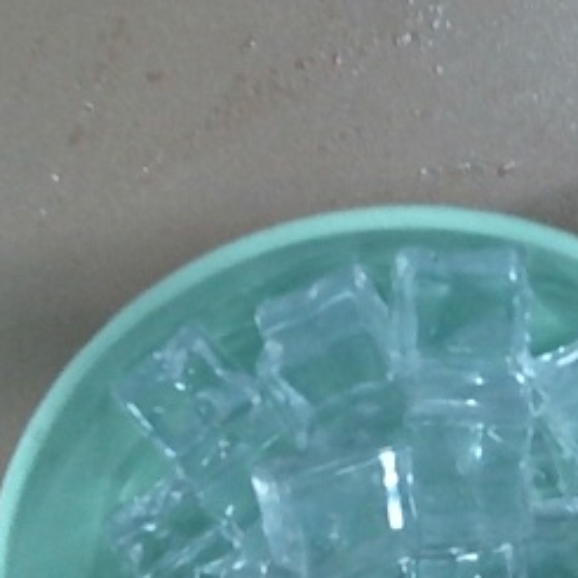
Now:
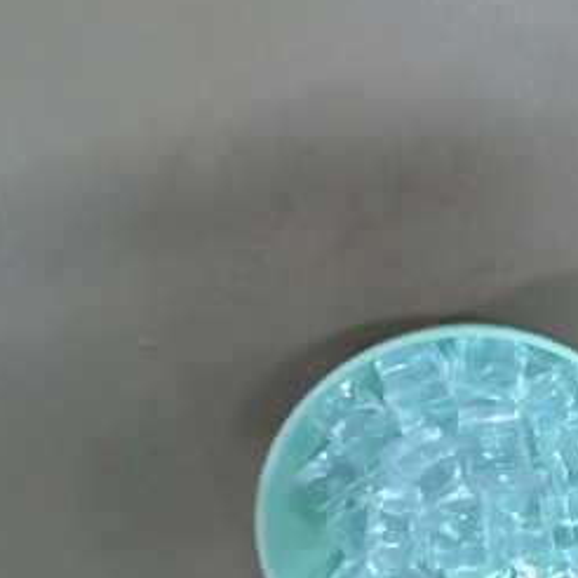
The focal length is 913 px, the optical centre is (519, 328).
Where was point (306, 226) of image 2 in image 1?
[157, 85]
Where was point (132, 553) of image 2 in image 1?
out of view
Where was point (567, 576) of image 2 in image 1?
out of view
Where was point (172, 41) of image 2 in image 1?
out of view
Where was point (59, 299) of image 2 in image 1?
out of view
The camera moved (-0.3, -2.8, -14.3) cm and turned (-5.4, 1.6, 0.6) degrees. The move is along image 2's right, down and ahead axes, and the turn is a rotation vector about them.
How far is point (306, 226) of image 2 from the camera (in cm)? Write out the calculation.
Same point in image 1: (157, 85)
Lens distortion: small
Corrected for the turn = (157, 85) rotated by (5.4, -1.6, -0.6) degrees = (112, -9)
Parallax in y = -9 − 226 = -235 px
Pixels from centre = -9 − 328 = -337 px
Depth = (focal length × move down − pixels from centre × move ahead) ÷ parallax = (913 × (-2.8) − (-337) × (-14.3)) ÷ (-235) = (-2556.4 − 4819.1) ÷ (-235) = -7375.5 ÷ (-235) = 31.4 cm
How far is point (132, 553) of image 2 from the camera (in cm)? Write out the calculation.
Same point in image 1: out of view, so can't triangulate
Estimated depth ≈ 34.3 cm
